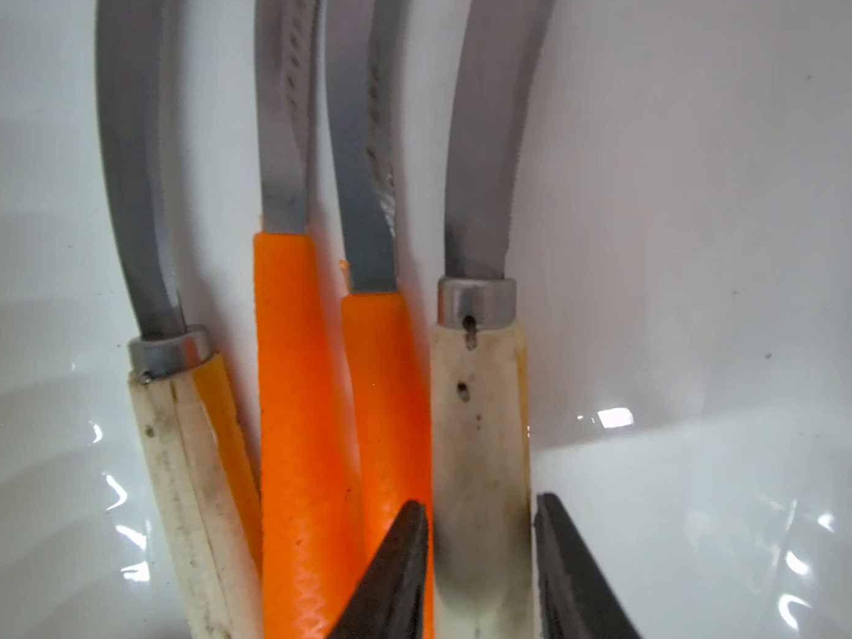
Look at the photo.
I'm aiming for the white plastic tray at (800, 252): left or right from here? Answer: Right
what correction lines the end effector up with the pale wooden-handled sickle at (478, 418)? horizontal and vertical
(Unit: inches) Answer: 0.1 inches left, 1.3 inches up
How much more must the gripper move forward for its fingers to be level with the white plastic tray at (800, 252) (inches)? Answer: Around 0.8 inches
